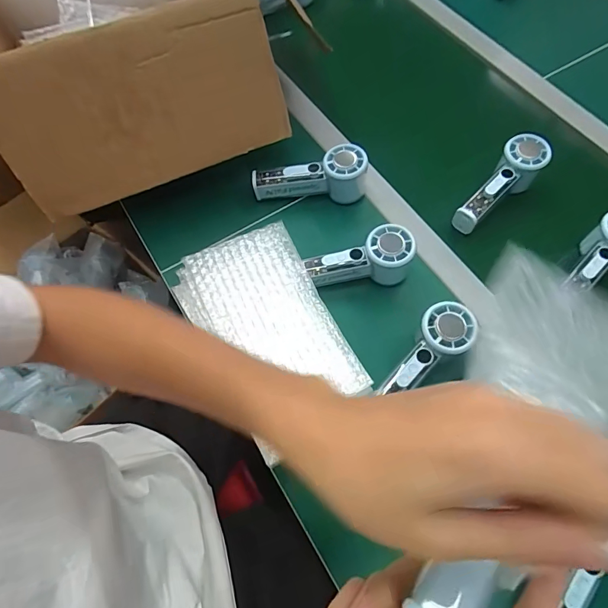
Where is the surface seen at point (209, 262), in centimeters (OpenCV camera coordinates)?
(-10.4, -4.6, 44.5)

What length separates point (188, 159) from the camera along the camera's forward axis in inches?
18.91

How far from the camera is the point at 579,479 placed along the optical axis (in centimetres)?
13.9

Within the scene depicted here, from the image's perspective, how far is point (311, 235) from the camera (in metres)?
0.600

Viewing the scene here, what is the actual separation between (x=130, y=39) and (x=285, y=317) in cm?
31.9

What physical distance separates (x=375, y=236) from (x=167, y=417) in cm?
36.9

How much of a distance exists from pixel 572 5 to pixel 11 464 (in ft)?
3.605

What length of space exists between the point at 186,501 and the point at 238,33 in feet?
1.716

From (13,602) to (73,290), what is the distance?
19.3 centimetres

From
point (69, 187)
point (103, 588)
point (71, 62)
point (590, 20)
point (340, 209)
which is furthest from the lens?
point (590, 20)

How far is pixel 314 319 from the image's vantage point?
43.5 centimetres

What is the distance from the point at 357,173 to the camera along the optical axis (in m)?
0.515

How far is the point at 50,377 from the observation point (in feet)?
2.641

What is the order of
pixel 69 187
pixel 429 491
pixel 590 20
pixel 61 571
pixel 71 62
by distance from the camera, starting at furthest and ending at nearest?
pixel 590 20 → pixel 69 187 → pixel 71 62 → pixel 61 571 → pixel 429 491

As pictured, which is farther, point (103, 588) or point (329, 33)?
point (329, 33)

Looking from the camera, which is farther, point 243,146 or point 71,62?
point 243,146

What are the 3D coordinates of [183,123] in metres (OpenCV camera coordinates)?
(-0.138, -0.207, 0.460)

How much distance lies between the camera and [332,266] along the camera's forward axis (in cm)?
48.2

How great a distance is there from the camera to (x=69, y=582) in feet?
0.888

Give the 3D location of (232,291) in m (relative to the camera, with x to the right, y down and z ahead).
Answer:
(-0.080, -0.013, 0.447)

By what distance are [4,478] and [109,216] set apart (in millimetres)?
820

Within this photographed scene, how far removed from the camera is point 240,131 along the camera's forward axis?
0.483m
